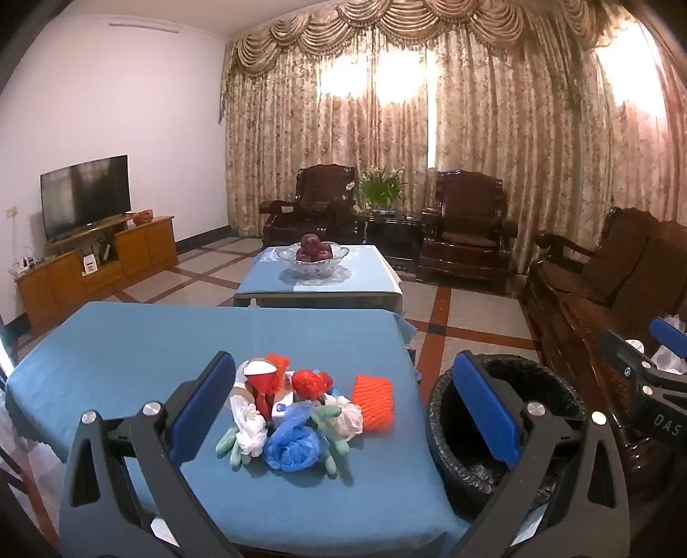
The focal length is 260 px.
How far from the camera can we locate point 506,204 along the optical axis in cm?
227.1

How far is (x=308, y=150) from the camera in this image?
117.75 inches

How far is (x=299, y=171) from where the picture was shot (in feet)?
9.86

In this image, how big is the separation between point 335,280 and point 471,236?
5.593 feet

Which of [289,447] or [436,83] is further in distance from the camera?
[436,83]

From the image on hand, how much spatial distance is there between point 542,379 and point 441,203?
91.58 inches

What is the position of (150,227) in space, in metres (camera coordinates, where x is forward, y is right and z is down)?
(2.285, -2.150, -0.593)

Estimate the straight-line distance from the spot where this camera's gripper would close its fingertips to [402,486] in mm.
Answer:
292

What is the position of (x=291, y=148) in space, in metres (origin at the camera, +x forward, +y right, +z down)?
(3.069, -0.699, -1.720)

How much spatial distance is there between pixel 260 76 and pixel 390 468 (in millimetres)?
4309

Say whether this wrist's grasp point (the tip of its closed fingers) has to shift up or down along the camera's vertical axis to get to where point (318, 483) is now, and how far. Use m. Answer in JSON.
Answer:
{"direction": "down", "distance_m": 0.240}

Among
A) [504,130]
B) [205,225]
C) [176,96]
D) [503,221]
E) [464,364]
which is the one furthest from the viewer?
[205,225]

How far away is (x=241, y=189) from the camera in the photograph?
3.60 m

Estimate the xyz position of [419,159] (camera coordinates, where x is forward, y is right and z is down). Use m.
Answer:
(2.525, 0.781, -1.304)

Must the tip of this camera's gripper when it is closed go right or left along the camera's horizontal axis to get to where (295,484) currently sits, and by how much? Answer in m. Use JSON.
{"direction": "left", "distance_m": 0.068}

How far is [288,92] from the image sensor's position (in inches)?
109.80

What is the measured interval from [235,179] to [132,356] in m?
3.74

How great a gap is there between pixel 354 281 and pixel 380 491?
707 mm

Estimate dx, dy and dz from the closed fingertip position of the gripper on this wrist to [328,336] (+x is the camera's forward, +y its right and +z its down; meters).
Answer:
(0.488, -0.041, 0.095)

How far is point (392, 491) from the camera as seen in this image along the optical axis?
267 millimetres

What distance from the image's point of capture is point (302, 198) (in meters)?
2.97

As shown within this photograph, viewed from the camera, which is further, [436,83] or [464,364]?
[436,83]

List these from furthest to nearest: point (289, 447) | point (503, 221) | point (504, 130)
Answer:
point (504, 130) > point (503, 221) > point (289, 447)

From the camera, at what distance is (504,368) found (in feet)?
1.51

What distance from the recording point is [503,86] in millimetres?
1847

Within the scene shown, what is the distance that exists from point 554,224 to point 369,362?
9.309ft
